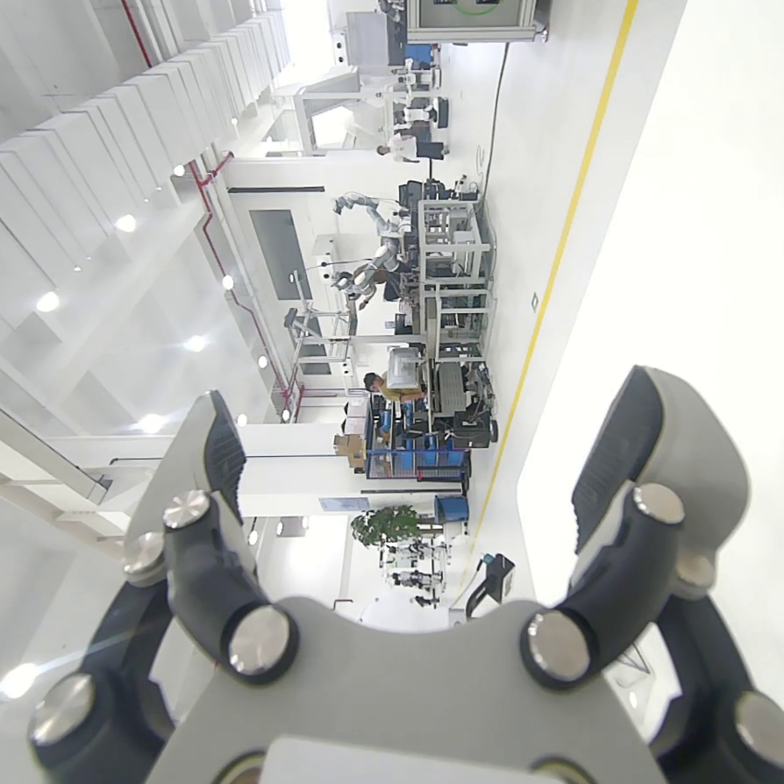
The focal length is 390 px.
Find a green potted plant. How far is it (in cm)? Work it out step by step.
Location: (384, 525)
Edge pixels: (352, 532), (418, 519)
Span in the image = √((418 − 352)² + (532 − 519)²) = 67 px
True span ≈ 109.3 cm
Depth = focal length × true span / span in the image = 390 × 109.3 / 67 = 636.2 cm
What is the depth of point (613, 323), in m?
0.501
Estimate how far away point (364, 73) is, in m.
5.916
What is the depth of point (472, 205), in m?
4.644
